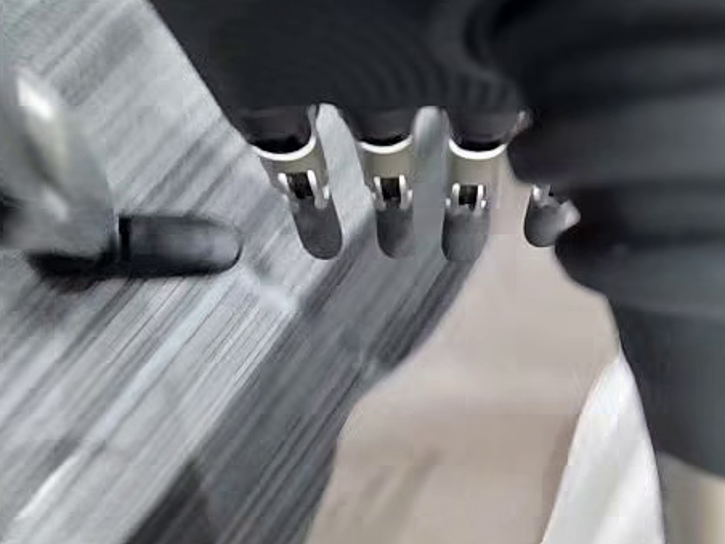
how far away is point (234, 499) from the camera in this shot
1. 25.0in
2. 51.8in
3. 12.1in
1. 25.0in
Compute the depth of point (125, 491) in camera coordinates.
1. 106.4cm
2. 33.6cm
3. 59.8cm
3. 59.8cm
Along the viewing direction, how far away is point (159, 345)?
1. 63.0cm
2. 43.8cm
1. 63.0cm
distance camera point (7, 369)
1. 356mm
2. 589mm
2. 589mm
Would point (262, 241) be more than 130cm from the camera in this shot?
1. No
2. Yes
1. No
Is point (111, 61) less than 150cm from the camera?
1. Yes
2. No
1. Yes
